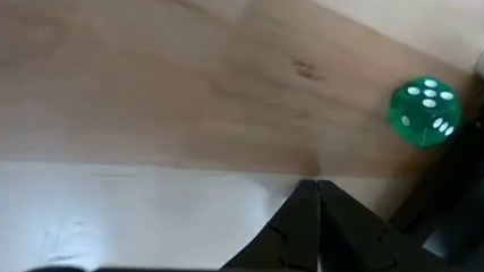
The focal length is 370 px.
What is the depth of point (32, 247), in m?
0.08
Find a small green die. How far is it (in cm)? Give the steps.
Position in the image: (425, 111)
Edge pixels: (399, 135), (448, 86)
Size in pixels = sqrt((448 - 399)**2 + (135 - 86)**2) = 69 px
True size ~ 1.9 cm
Distance from the camera = focal length * true size / size in pixels = 370 * 1.9 / 69 = 10.2 cm
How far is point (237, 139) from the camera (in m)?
0.09
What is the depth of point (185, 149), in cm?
8.2
